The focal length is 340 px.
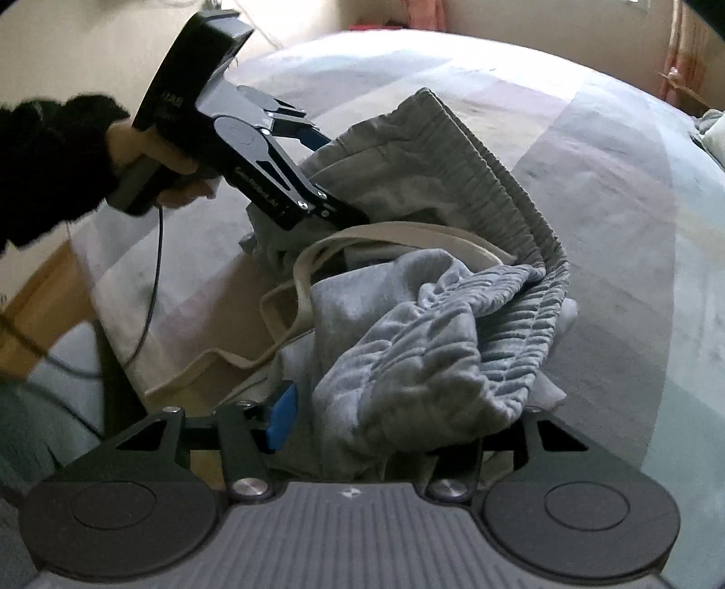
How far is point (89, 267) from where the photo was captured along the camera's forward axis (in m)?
0.38

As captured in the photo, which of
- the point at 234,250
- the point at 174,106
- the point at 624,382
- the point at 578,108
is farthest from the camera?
the point at 578,108

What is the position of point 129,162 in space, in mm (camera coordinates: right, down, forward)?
(-176, -117, 203)

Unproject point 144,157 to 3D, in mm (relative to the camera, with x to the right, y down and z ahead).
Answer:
(-161, -118, 203)

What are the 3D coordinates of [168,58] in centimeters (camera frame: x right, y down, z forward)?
(-10.3, -14.1, 12.7)

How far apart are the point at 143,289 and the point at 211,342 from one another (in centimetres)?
13.9

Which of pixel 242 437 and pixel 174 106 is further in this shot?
pixel 174 106

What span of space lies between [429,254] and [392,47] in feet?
3.72

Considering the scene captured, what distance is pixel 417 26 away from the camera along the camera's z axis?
176.4 cm

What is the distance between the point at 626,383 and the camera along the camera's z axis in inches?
7.74

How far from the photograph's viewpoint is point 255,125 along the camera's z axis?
19.6cm

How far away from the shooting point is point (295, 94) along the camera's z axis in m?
0.63

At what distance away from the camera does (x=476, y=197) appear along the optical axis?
0.20 meters

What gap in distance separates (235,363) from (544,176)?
0.41 metres

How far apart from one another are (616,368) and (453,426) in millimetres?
224

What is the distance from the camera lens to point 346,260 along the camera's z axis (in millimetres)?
216

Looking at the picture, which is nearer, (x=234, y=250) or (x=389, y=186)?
(x=389, y=186)

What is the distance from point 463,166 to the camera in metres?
0.20

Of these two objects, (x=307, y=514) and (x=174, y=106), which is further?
(x=174, y=106)

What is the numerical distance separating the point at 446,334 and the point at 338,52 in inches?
46.28

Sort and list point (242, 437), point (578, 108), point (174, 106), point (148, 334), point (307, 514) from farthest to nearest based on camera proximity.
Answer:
point (578, 108) > point (148, 334) > point (174, 106) > point (242, 437) > point (307, 514)

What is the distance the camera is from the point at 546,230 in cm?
16.8

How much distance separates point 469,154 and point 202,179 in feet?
0.64
